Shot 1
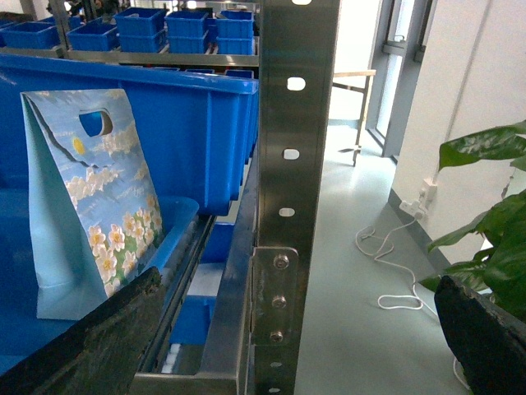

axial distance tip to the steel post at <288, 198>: 159 mm
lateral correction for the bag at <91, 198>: 133 mm to the left
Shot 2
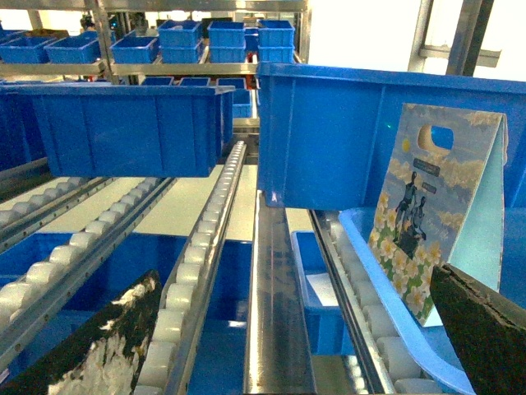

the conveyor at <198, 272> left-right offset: 81 mm to the left
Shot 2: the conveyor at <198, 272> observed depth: 335 mm
